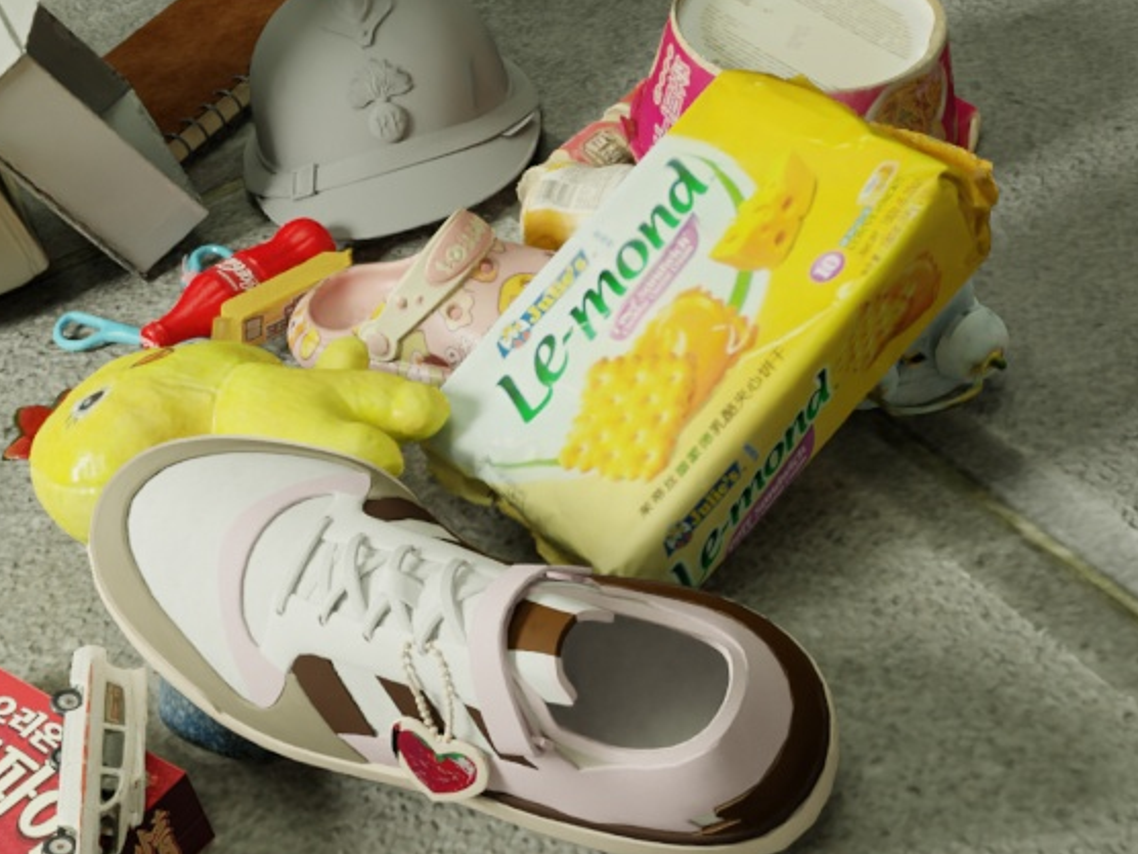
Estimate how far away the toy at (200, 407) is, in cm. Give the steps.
Opposite edges: (30, 478), (444, 393)
Real size ≈ 18.5 cm
Size in the image = sqrt((444 - 30)^2 + (478 - 393)^2) = 423 px
Focal length ≈ 1880 px
Depth = focal length * real size / size in the image = 1880 * 18.5 / 423 = 82.2 cm
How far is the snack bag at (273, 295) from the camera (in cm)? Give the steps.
Opposite edges: (210, 336), (351, 265)
Real size ≈ 8.2 cm
Size in the image = sqrt((351 - 210)^2 + (336 - 265)^2) = 158 px
Depth = focal length * real size / size in the image = 1880 * 8.2 / 158 = 97.6 cm
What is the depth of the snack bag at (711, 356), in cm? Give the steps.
Opposite edges: (931, 136), (550, 562)
Real size ≈ 23.8 cm
Size in the image = sqrt((931 - 550)^2 + (562 - 136)^2) = 572 px
Depth = focal length * real size / size in the image = 1880 * 23.8 / 572 = 78.2 cm
